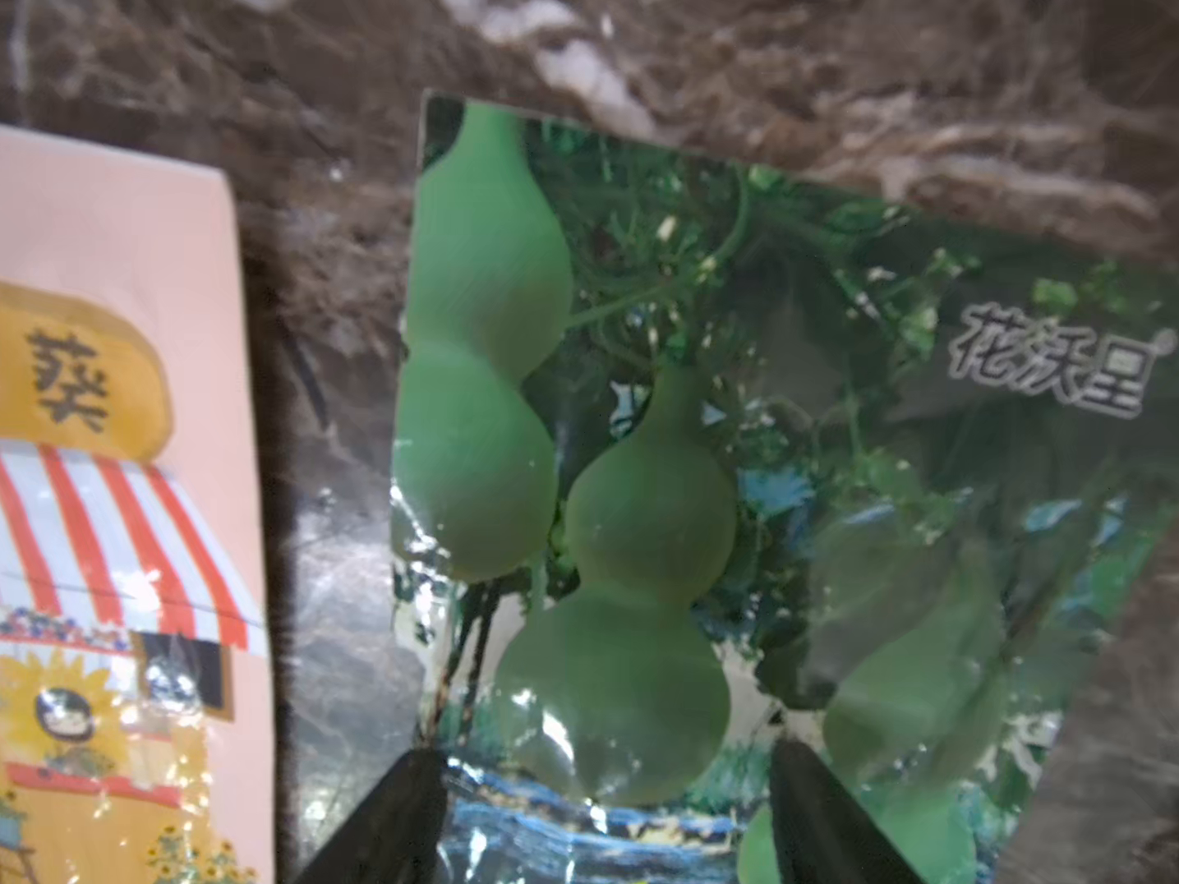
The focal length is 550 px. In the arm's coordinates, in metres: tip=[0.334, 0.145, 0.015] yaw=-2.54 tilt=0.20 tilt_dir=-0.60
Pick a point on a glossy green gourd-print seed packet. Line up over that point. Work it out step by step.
Glossy green gourd-print seed packet: pixel (670, 484)
Spot straight below the gripper: (606, 767)
Error right in the picture ≈ 0.010 m
Error up in the picture ≈ 0.049 m
Picture right, in the arm's axes = (cos(yaw), sin(yaw)) = (cos(-2.54), sin(-2.54)) = (-0.824, -0.566)
Picture up, in the arm's axes = (-sin(yaw), cos(yaw)) = (0.566, -0.824)
Move = error right * picture right + error up * picture up = 0.010 * (-0.824, -0.566) + 0.049 * (0.566, -0.824) = (0.019, -0.046) m
New position = tip + move = (0.334, 0.145) + (0.019, -0.046) = (0.353, 0.099) m
Length of the move = sqrt(0.019^2 + (-0.046)^2) = 0.050 m
Lined up already (within 0.02 m)? 0.050 >= 0.02, so no
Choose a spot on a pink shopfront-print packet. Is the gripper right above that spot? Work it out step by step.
Pink shopfront-print packet: pixel (30, 571)
Spot straight below the gripper: (606, 767)
Error right in the picture ≈ -0.098 m
Error up in the picture ≈ 0.032 m
Picture right, in the arm's axes = (cos(yaw), sin(yaw)) = (cos(-2.54), sin(-2.54)) = (-0.824, -0.566)
Picture up, in the arm's axes = (-sin(yaw), cos(yaw)) = (0.566, -0.824)
Move = error right * picture right + error up * picture up = -0.098 * (-0.824, -0.566) + 0.032 * (0.566, -0.824) = (0.099, 0.029) m
New position = tip + move = (0.334, 0.145) + (0.099, 0.029) = (0.433, 0.174) m
Length of the move = sqrt(0.099^2 + 0.029^2) = 0.103 m
Lined up (within 0.02 m)? 0.103 >= 0.02, so no
